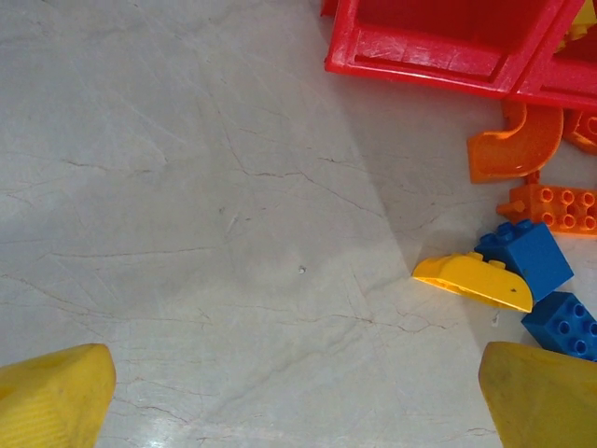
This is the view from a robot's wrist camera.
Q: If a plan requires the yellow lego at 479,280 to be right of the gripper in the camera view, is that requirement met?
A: Yes
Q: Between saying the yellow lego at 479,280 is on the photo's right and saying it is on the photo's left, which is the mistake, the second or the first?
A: The second
